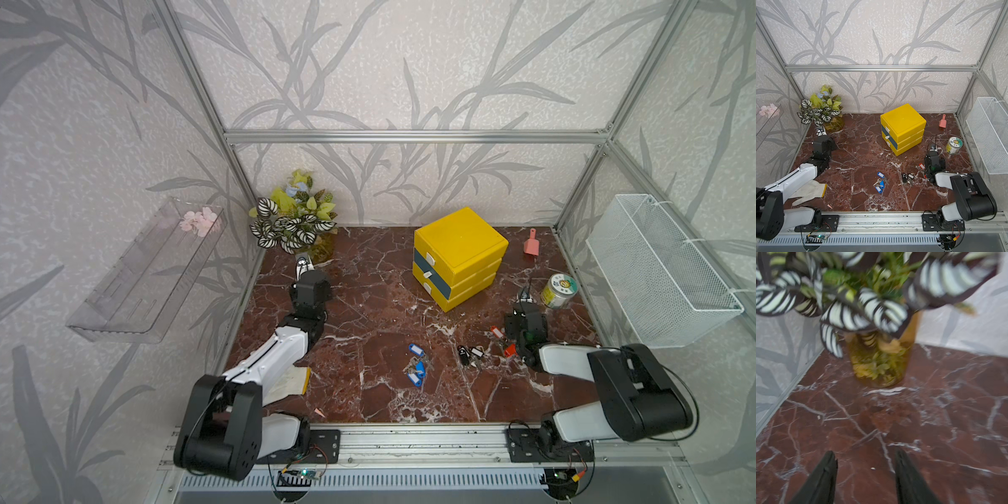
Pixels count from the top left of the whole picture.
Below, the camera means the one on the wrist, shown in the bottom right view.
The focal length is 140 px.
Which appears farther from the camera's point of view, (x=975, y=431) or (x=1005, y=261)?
(x=1005, y=261)

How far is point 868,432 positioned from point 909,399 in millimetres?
112

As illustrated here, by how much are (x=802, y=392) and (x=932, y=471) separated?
0.30 metres

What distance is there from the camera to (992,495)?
22.5cm

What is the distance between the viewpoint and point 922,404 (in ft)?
1.02

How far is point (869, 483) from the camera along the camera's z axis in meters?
0.22

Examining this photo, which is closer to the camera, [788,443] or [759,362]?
[788,443]

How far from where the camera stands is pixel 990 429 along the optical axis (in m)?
0.29

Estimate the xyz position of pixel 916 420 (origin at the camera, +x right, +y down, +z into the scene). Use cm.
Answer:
(6.5, 7.7, 29.0)

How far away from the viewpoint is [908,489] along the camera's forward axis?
67 mm

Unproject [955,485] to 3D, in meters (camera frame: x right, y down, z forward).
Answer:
(0.109, 0.152, 0.229)

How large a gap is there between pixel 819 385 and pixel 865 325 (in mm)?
242

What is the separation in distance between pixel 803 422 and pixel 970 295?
0.32 meters

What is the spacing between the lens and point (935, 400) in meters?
0.32

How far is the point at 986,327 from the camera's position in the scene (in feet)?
1.34

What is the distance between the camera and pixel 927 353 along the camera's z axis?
41.4 cm

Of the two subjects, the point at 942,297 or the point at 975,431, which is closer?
the point at 942,297
